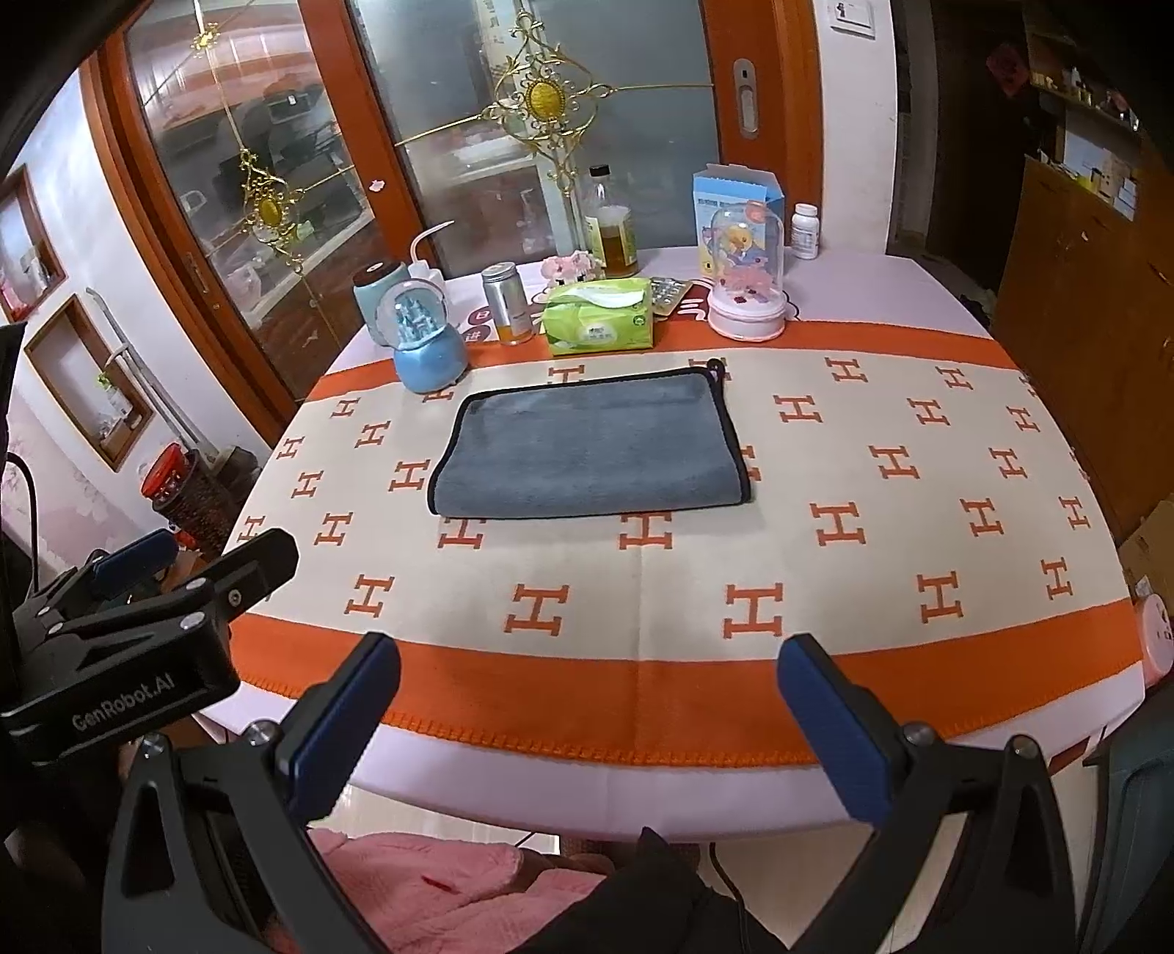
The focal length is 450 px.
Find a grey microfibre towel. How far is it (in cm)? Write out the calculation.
Pixel: (650, 442)
Opposite edges: (434, 473), (734, 430)
Size in pixels = sqrt((734 - 434)^2 + (473 - 430)^2) = 303 px
Real size: about 30.2 cm
Depth = focal length * real size / size in pixels = 450 * 30.2 / 303 = 44.9 cm
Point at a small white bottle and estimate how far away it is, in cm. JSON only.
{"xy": [805, 223], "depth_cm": 61.7}
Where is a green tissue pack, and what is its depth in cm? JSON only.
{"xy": [588, 316], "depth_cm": 52.3}
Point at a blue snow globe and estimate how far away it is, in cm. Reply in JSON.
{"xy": [430, 356], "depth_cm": 53.6}
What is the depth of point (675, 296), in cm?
62.6
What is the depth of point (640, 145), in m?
0.637
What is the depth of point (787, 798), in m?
0.241
